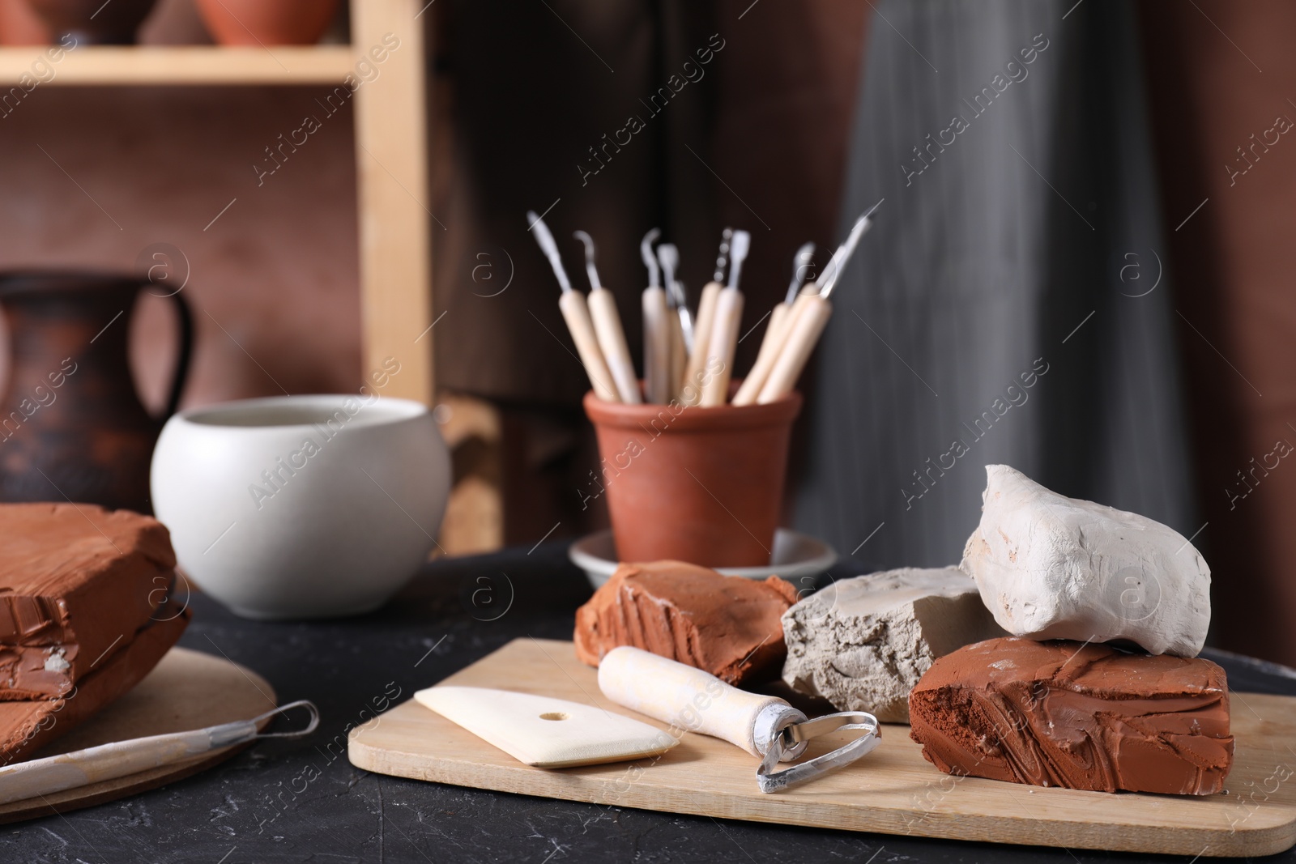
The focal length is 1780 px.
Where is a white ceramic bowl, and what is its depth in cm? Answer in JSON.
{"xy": [302, 499], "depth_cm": 80.0}
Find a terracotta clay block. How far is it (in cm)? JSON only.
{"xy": [1075, 718], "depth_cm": 60.9}
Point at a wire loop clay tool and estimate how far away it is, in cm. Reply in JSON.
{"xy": [734, 715], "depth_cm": 64.1}
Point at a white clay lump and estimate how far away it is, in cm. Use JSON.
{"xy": [1085, 569], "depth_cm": 61.2}
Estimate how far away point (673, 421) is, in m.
0.809
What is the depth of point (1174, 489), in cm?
94.4
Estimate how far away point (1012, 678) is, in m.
0.614
